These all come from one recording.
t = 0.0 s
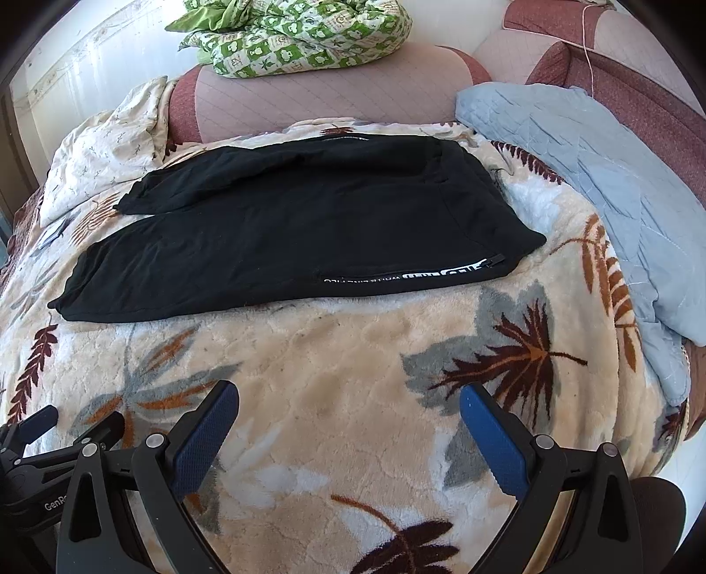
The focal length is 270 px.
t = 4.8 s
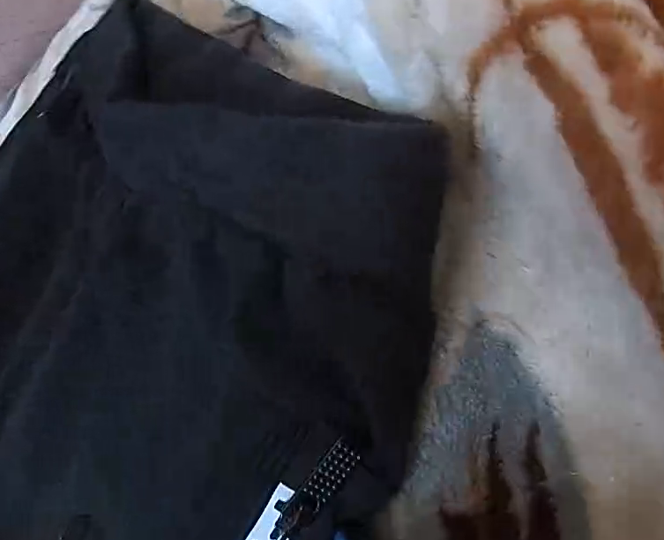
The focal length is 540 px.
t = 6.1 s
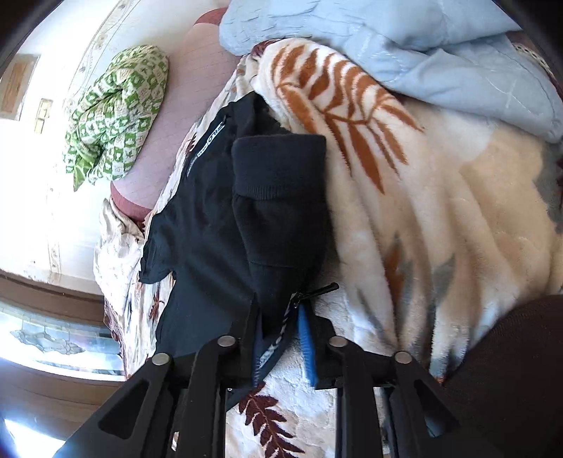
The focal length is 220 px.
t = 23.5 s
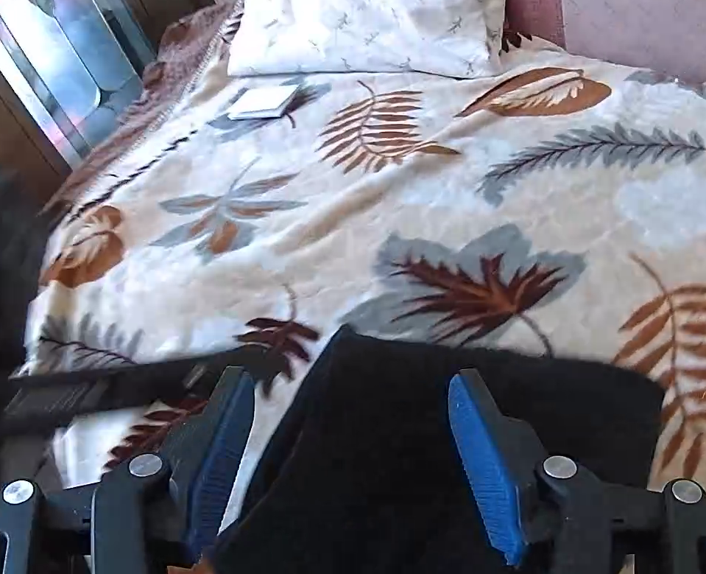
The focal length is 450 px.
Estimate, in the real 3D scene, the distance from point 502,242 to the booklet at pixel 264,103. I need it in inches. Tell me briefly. Looks like 14.5 inches.
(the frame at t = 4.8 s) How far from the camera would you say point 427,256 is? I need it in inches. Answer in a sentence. Point 427,256 sits about 4.6 inches away.
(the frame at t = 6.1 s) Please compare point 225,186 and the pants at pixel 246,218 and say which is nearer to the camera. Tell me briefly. Going with the pants at pixel 246,218.
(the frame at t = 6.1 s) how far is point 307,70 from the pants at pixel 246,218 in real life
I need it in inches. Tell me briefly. Looks like 5.2 inches.
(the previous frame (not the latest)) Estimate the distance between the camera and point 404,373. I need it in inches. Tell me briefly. About 2.1 inches from the camera.
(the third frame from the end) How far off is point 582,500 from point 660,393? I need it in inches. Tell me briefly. Close to 1.0 inches.
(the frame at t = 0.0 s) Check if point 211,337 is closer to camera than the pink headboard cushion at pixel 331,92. yes
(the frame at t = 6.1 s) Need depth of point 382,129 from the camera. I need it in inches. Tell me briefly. Close to 4.0 inches.
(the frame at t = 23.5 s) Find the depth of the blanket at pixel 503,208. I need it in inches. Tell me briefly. 13.8 inches, roughly.
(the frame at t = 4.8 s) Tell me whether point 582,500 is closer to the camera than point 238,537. yes
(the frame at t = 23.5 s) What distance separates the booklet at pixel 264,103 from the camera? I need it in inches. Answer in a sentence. Its depth is about 21.3 inches.
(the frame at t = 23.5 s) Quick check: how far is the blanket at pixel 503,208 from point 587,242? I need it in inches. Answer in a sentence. It's about 3.0 inches.
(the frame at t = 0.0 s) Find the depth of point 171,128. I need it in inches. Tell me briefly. About 16.5 inches.
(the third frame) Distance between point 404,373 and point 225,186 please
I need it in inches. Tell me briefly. About 8.3 inches apart.
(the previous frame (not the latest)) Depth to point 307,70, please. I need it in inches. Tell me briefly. 5.2 inches, roughly.
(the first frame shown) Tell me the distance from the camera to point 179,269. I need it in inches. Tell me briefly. 8.3 inches, roughly.
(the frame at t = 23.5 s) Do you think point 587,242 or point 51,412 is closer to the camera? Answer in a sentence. It looks like point 51,412 is nearer.
